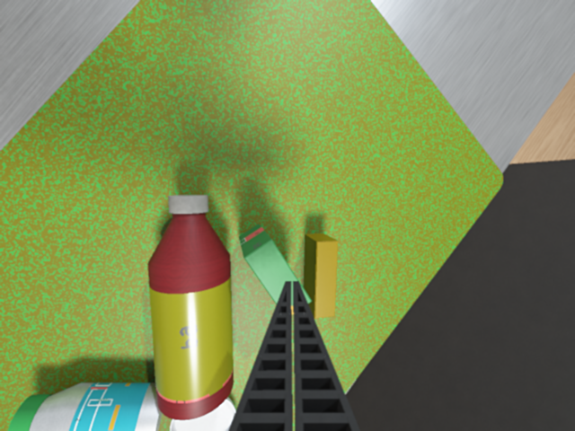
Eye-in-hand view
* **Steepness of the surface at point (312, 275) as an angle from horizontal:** 88 degrees
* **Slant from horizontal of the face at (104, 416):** 42 degrees
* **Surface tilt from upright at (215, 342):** 55 degrees
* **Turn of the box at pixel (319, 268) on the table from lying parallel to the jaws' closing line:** 88 degrees
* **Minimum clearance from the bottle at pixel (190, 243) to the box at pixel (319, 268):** 0.08 m
